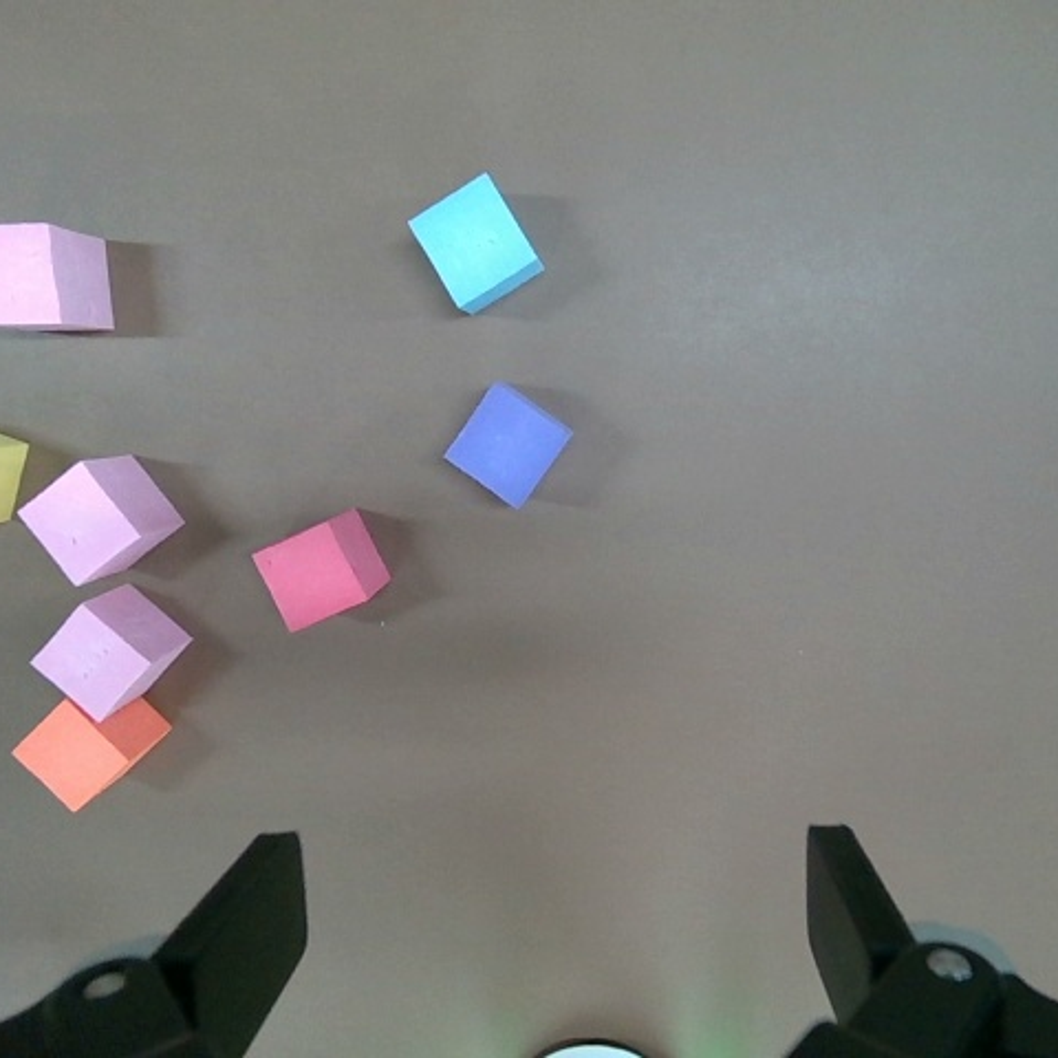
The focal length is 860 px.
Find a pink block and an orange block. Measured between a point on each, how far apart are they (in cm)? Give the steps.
Pink block: at (322, 571), depth ≈ 56.8 cm
Orange block: at (76, 754), depth ≈ 59.3 cm
Gap in the image plane ≈ 22.5 cm
Depth gap = 59.3 - 56.8 = 2.5 cm
Distance = √(gap in the image plane² + depth gap²) = √(22.5² + 2.5²) = 22.6 cm
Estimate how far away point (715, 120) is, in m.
0.569
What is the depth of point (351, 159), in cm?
57.8
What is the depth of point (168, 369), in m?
0.605
